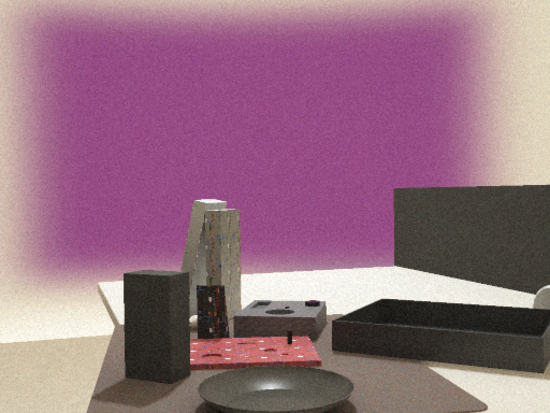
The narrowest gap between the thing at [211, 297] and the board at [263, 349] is 1.0 centimeters.
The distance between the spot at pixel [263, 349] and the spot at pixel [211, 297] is 14.3 centimeters.
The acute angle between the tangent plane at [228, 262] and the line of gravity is 0°.
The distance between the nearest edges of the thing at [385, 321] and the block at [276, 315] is 5.3 centimeters.
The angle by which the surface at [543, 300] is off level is 90°.
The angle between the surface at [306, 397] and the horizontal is 1°.
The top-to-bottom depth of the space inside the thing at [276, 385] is 2.1 centimeters.
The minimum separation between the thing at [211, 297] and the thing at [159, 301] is 18.5 centimeters.
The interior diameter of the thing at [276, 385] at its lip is 17.4 centimeters.
